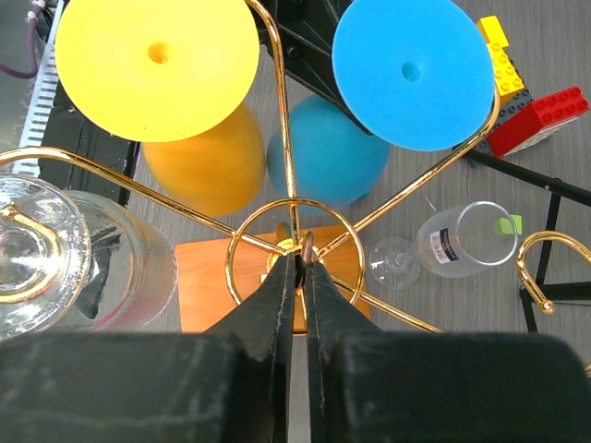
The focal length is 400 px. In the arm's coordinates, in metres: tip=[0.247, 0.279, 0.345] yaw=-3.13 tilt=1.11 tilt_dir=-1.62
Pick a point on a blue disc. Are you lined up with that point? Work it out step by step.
Blue disc: at (414, 71)
Where the gripper would land, going straight down: (267, 298)
Error right in the picture ~ 0.050 m
Error up in the picture ~ 0.087 m
Picture right, in the arm's axes = (cos(yaw), sin(yaw)) = (cos(-3.13), sin(-3.13)) = (-1.000, -0.012)
Picture up, in the arm's axes = (-sin(yaw), cos(yaw)) = (0.012, -1.000)
Move = error right * picture right + error up * picture up = 0.050 * (-1.000, -0.012) + 0.087 * (0.012, -1.000) = (-0.049, -0.088) m
New position = tip + move = (0.247, 0.279) + (-0.049, -0.088) = (0.198, 0.191) m
Distance to move = sqrt((-0.049)**2 + (-0.088)**2) = 0.101 m
Lined up (within 0.02 m)? 0.101 >= 0.02, so no
